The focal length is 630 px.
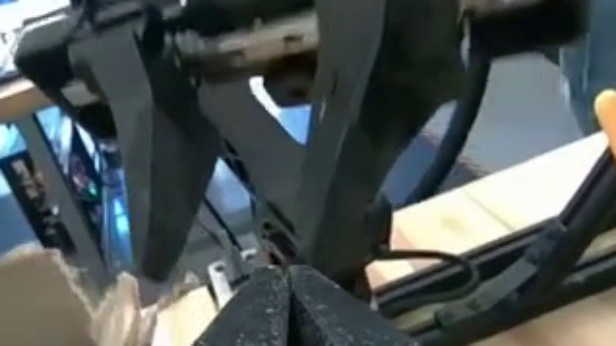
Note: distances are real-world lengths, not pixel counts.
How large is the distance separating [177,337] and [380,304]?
17.6cm

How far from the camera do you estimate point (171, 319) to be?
552 mm

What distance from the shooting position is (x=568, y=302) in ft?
1.568

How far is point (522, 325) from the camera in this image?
47.2 cm

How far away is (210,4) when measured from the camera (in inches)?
8.02

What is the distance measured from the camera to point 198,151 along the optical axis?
0.195m

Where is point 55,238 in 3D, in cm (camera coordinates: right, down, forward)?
(-90.0, 23.5, 213.3)

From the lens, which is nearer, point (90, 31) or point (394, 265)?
point (90, 31)

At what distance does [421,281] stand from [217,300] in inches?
6.76

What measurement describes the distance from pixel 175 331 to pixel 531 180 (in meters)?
0.362

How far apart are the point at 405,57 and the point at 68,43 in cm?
11.9

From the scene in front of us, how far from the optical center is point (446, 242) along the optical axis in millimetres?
567

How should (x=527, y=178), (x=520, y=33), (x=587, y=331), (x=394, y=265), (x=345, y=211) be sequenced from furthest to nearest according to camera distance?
(x=527, y=178), (x=394, y=265), (x=587, y=331), (x=520, y=33), (x=345, y=211)

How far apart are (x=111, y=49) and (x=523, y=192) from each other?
1.616 feet

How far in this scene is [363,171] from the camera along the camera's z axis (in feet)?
0.526

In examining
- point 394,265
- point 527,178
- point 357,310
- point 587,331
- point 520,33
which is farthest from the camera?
point 527,178

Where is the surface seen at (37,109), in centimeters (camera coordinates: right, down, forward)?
(-68.1, -16.2, 151.0)

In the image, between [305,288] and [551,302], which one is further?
[551,302]

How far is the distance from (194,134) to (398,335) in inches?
5.09

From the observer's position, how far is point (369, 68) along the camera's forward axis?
0.161 meters

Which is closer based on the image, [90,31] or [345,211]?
[345,211]

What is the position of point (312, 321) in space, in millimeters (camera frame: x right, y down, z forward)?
(0, 20, 83)

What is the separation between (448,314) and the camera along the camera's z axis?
46.3 centimetres
